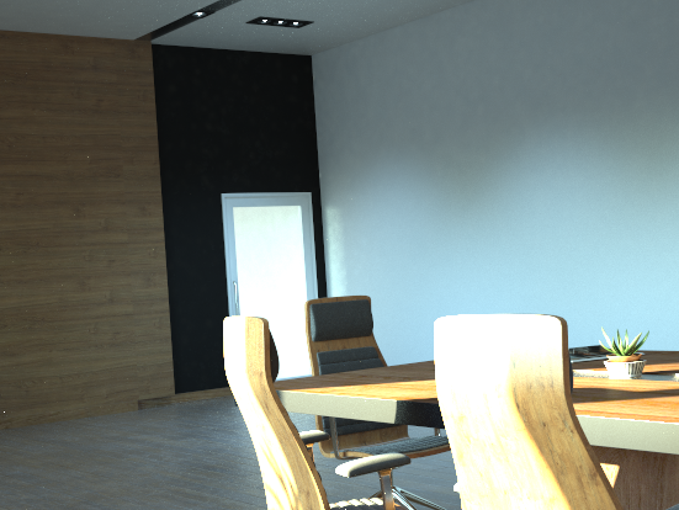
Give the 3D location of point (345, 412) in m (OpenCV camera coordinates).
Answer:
(0.02, 0.57, 3.94)

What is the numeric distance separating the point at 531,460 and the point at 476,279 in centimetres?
812

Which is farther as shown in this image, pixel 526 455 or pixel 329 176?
pixel 329 176

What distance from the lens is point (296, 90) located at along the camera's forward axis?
12.3 m

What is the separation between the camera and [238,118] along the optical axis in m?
11.8

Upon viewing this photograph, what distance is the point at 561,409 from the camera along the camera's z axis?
7.96 feet

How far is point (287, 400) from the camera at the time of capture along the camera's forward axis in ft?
13.8

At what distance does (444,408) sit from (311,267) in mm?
9611

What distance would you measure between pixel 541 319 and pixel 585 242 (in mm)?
7360

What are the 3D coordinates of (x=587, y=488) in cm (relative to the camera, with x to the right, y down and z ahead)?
(55, 52, 247)

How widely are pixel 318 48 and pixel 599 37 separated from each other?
11.9 feet

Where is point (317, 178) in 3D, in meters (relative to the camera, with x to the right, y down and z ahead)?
(-0.26, -0.87, 12.43)

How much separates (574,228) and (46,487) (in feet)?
16.9

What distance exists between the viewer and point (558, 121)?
9804 millimetres

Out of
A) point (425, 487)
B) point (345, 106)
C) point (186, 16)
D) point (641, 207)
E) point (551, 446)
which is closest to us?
point (551, 446)

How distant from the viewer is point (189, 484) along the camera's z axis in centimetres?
661

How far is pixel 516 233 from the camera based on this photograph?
10.2 meters

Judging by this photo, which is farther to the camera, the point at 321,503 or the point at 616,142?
the point at 616,142

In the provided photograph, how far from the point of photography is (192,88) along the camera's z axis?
11.5m

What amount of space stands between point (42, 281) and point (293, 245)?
3099 millimetres

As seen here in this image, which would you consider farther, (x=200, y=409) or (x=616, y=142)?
(x=200, y=409)

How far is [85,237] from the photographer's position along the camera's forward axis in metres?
10.5

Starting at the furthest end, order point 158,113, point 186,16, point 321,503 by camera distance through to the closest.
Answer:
point 158,113 → point 186,16 → point 321,503
